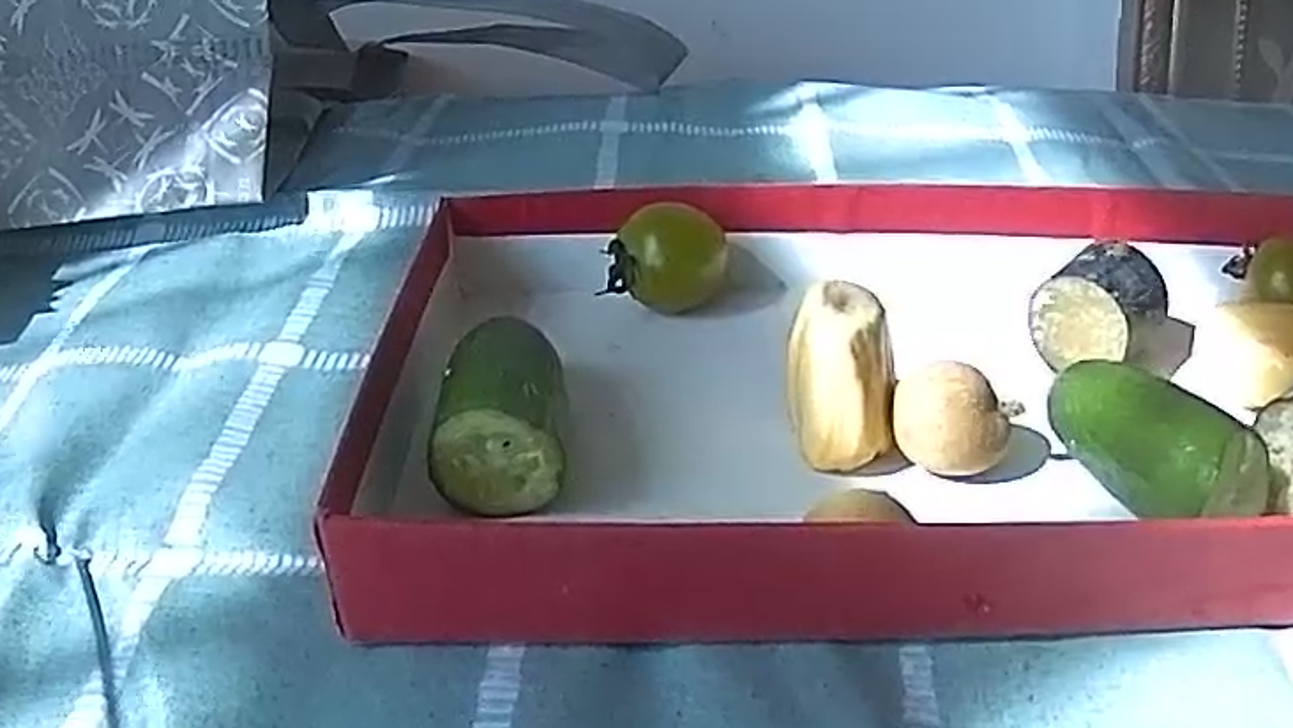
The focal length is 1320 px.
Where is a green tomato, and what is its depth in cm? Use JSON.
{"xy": [668, 255], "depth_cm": 39.6}
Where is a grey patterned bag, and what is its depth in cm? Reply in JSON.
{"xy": [30, 71], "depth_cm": 47.8}
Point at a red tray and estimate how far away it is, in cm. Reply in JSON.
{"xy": [629, 534], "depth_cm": 26.6}
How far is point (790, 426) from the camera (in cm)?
35.0
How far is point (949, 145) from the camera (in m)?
0.542
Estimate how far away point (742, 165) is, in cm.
52.5
